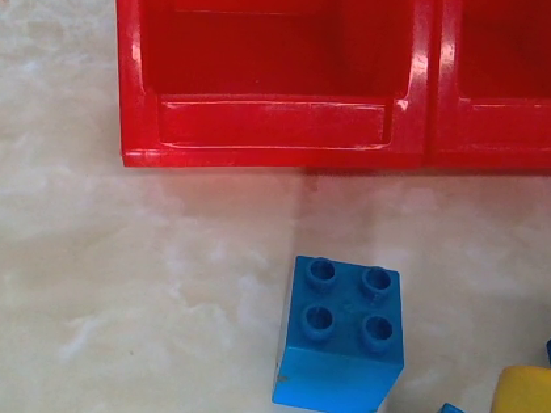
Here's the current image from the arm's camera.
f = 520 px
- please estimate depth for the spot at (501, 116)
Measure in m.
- I'd say 0.211 m.
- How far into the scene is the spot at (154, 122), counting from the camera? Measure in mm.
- The camera is 194 mm from the spot at (154, 122).
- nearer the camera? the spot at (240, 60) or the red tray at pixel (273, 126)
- Should be the red tray at pixel (273, 126).
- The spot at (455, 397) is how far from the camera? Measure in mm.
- The camera is 175 mm from the spot at (455, 397).
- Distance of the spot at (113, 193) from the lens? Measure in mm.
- Somewhere near 220 mm.
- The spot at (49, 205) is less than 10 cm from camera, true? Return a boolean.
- False
